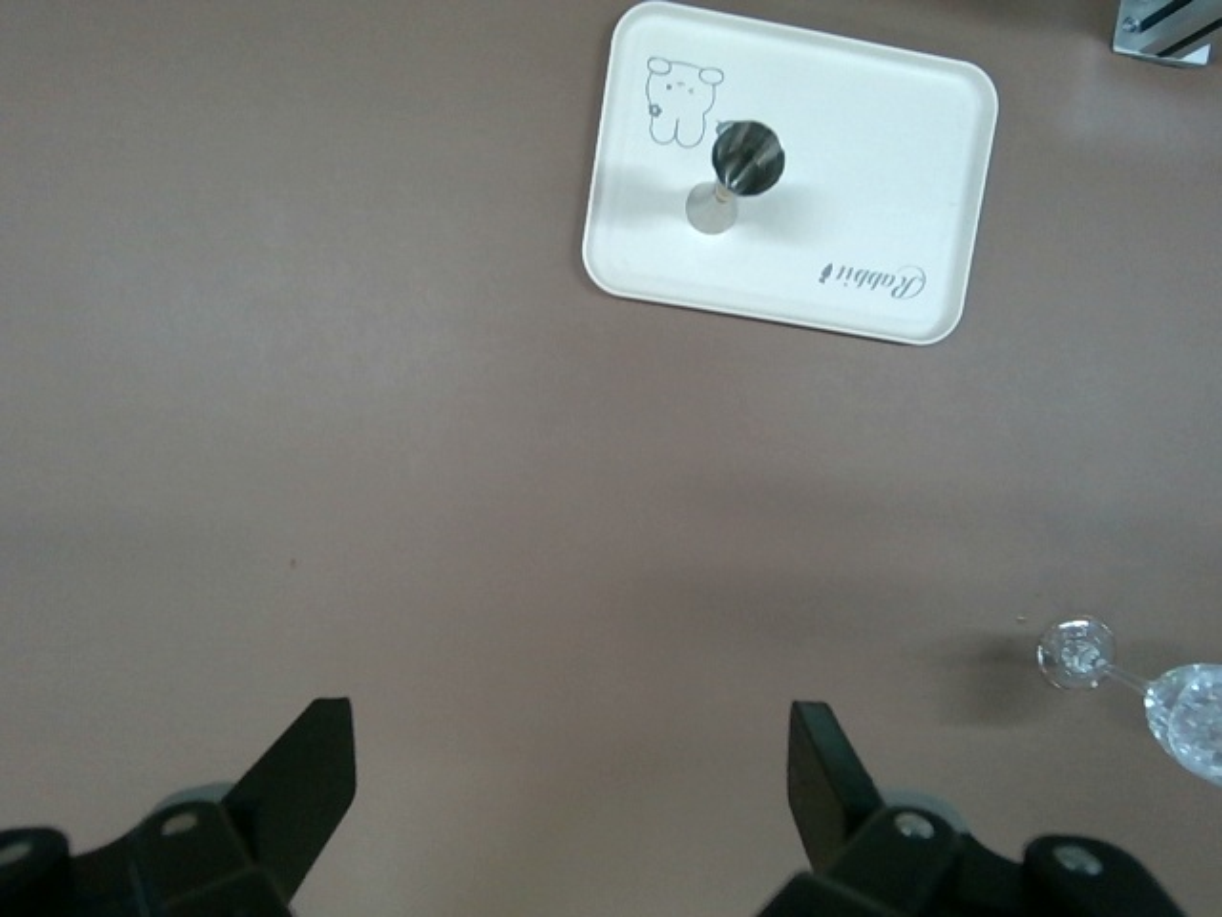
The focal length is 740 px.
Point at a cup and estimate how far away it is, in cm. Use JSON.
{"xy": [736, 169], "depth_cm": 46.3}
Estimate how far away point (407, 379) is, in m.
0.573
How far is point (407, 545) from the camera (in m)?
0.585
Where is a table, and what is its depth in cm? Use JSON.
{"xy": [569, 776], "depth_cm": 61.2}
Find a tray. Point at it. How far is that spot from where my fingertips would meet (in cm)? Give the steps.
Where the fingertips would meet: pixel (570, 746), depth ≈ 16.4 cm
Tray: pixel (858, 213), depth ≈ 58.5 cm
Forward = object depth − fingertip depth = 58.5 − 16.4 = 42.1 cm
Right of the fingertips ≈ 20.2 cm
Down from the fingertips ≈ -26.4 cm
Total distance = √(forward² + right² + down²) = √(42.1² + 20.2² + (-26.4)²) = 53.6 cm
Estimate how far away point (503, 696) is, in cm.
60.2
